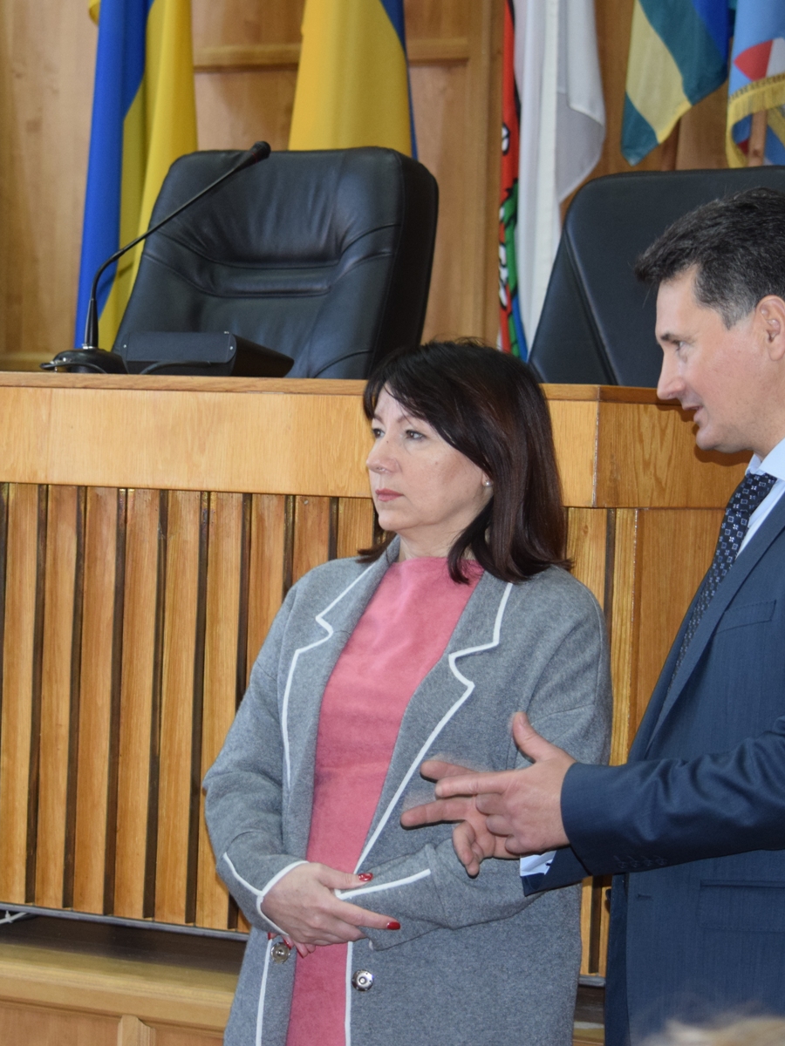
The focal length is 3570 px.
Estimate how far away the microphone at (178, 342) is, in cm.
518.4
